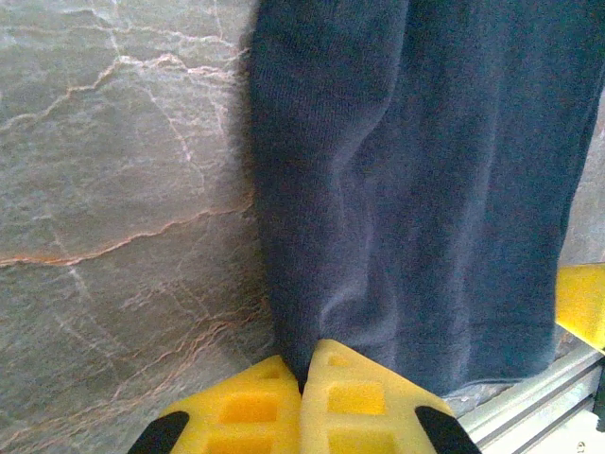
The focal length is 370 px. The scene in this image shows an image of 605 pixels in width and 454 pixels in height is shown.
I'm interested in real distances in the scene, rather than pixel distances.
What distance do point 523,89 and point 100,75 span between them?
151mm

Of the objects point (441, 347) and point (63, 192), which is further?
point (441, 347)

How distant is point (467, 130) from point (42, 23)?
0.405 ft

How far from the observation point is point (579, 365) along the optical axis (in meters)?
0.26

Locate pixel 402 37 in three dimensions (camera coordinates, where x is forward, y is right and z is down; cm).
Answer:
(10.4, 2.9, -5.4)

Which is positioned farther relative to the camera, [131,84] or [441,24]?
[441,24]

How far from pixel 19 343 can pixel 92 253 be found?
0.078 feet

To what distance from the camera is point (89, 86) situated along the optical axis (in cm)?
7.4

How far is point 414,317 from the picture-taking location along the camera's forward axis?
138 mm

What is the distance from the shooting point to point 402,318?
135mm

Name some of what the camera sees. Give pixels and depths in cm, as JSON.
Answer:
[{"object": "navy t-shirt", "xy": [416, 180], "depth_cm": 12.6}]

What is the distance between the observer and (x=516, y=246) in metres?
0.17

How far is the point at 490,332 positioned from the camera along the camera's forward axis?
0.552 ft

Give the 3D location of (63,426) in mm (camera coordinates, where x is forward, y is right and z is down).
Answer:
(87, -55, 47)

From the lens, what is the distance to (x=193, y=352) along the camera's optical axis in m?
0.10

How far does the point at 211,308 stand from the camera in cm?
10.0

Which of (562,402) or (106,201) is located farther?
(562,402)

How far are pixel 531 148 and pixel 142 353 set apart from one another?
0.553 feet
